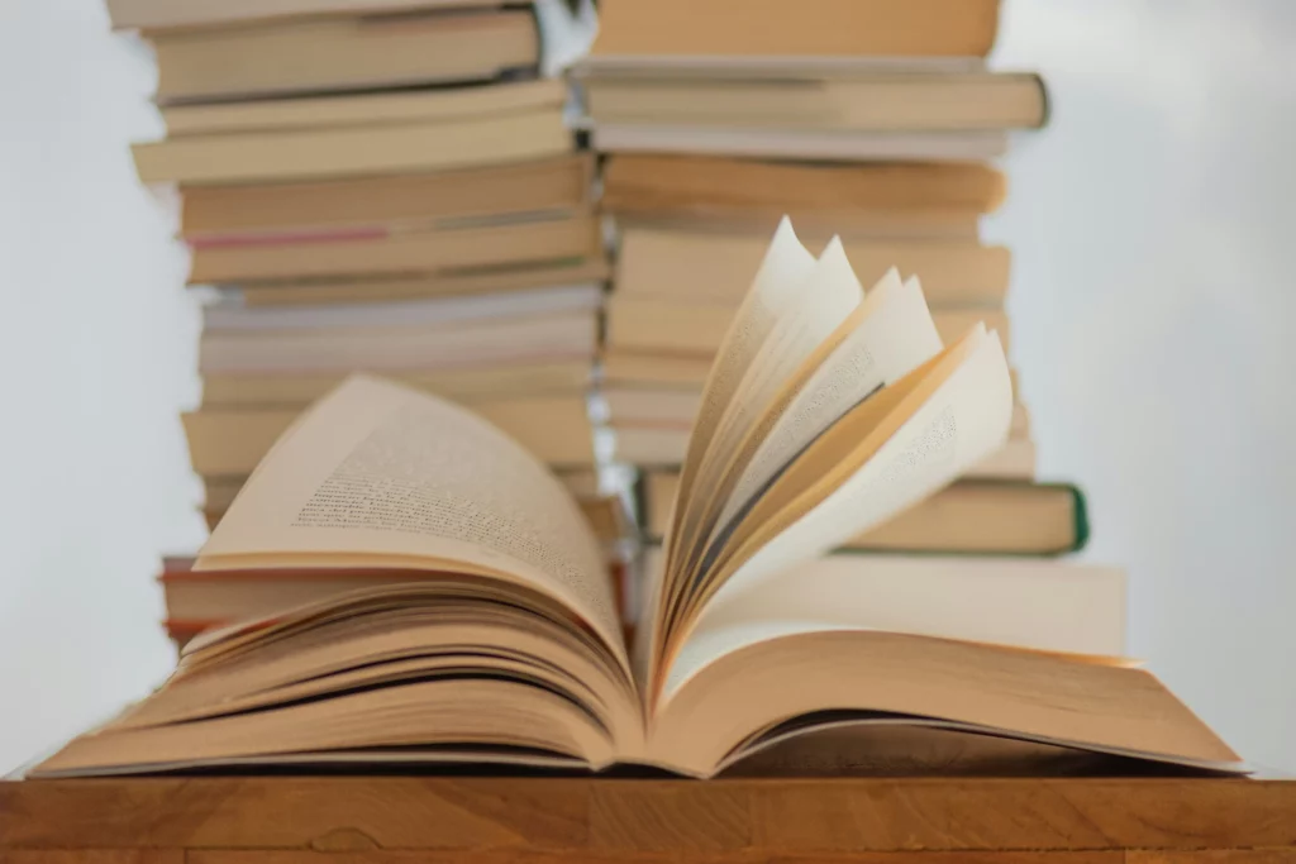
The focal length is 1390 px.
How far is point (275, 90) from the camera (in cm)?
43.7
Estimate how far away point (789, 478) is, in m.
0.323
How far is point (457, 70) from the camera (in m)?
0.432
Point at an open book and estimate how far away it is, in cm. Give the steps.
Pixel: (541, 595)
Endpoints: (42, 767), (1148, 677)
Size in the image = sqrt((1148 - 42)^2 + (767 - 677)^2) = 1110 px
Actual size: about 25.4 cm
Distance from the camera = focal length * actual size / size in the image = 1390 * 25.4 / 1110 = 31.8 cm
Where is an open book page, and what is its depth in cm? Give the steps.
Pixel: (925, 695)
Endpoints: (661, 700), (1237, 757)
Size in the image = sqrt((1237 - 661)^2 + (757 - 700)^2) = 579 px
Actual size: about 13.1 cm
Distance from the camera = focal length * actual size / size in the image = 1390 * 13.1 / 579 = 31.4 cm
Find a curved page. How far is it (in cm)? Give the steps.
Pixel: (417, 500)
Endpoints: (257, 469), (595, 539)
Size in the image = sqrt((595 - 257)^2 + (539 - 469)^2) = 345 px
Actual size: about 8.4 cm
Distance from the camera = focal length * actual size / size in the image = 1390 * 8.4 / 345 = 33.8 cm
